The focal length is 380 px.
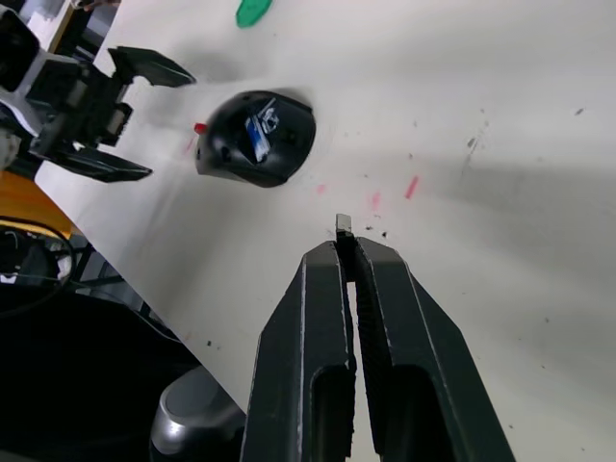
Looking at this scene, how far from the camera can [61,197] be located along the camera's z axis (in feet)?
1.794

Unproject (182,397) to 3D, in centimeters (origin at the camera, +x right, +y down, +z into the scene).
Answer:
(-13.4, 18.5, 39.6)

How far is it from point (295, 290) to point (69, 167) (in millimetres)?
253

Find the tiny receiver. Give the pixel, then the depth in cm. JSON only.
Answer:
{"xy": [344, 224], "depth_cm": 11.4}

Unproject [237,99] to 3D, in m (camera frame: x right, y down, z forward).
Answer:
(-0.047, -0.083, 0.250)

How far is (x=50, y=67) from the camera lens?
0.830 ft

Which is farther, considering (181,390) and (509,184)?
(181,390)

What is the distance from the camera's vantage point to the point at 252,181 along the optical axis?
0.239m

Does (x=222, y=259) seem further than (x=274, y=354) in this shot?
Yes

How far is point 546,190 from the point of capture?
0.136 m

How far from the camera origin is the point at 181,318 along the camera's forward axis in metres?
0.257

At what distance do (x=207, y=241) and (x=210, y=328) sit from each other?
63 millimetres

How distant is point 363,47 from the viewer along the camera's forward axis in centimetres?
22.6

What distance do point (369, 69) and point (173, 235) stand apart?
0.191 metres

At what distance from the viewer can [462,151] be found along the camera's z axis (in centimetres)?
16.3

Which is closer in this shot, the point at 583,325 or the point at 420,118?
the point at 583,325

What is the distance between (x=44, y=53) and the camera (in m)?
0.251

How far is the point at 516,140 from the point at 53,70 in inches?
11.27
